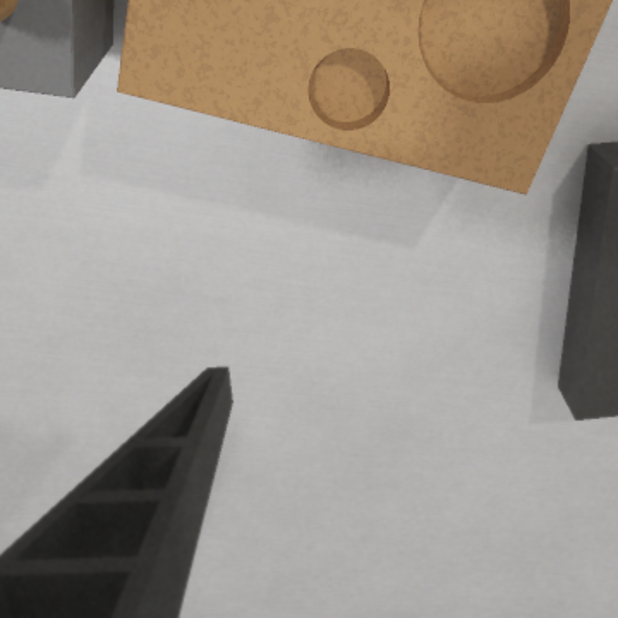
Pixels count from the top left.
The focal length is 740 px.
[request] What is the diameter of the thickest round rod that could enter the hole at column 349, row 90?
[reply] 2cm
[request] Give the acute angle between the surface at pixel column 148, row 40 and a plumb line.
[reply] 90 deg
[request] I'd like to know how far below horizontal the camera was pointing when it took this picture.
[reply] 57 deg
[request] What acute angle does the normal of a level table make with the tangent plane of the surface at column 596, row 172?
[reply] 0 deg
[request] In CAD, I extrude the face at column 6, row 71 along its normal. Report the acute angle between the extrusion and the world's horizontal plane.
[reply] 90 deg
